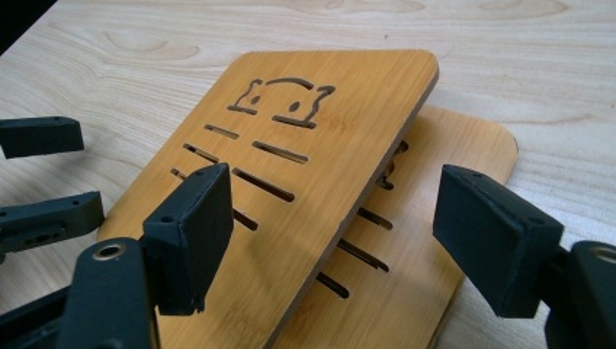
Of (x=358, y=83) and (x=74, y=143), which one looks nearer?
(x=358, y=83)

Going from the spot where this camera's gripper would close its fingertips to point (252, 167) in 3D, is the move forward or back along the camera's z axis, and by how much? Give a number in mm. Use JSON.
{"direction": "forward", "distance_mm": 29}

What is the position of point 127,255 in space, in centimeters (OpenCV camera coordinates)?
(-3.5, 1.6, 6.1)

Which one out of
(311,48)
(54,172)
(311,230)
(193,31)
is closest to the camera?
(311,230)

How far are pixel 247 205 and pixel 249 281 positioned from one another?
0.110 feet

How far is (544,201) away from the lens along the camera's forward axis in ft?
0.38

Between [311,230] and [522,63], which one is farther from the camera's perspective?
[522,63]

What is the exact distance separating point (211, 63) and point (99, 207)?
0.388 feet

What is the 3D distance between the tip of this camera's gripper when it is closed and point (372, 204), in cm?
2.4

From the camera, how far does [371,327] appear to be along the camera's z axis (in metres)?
0.11

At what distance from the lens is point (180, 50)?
242 mm

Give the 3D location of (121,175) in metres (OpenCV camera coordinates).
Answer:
(-0.117, 0.001, 0.197)

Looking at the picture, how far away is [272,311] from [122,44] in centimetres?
28.8

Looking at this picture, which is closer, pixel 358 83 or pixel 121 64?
pixel 358 83

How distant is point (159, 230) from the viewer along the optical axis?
6.5cm

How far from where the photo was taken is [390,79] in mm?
130

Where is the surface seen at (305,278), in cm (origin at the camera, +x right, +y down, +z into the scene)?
(0.0, 3.0, 9.0)

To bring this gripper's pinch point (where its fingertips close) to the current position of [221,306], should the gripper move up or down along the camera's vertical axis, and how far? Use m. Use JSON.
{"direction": "down", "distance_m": 0.034}

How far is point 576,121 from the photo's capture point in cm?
12.5

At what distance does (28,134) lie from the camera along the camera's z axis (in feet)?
0.62

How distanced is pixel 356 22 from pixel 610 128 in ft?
0.45

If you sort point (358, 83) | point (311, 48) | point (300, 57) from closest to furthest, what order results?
1. point (358, 83)
2. point (300, 57)
3. point (311, 48)

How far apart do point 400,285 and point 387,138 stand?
0.05m

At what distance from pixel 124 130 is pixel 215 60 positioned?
0.08 meters

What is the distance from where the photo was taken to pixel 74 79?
0.28 m

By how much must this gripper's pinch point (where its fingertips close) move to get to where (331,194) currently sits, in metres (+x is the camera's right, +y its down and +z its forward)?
(0.000, 0.001, 0.005)

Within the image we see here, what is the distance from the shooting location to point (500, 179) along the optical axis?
0.384ft
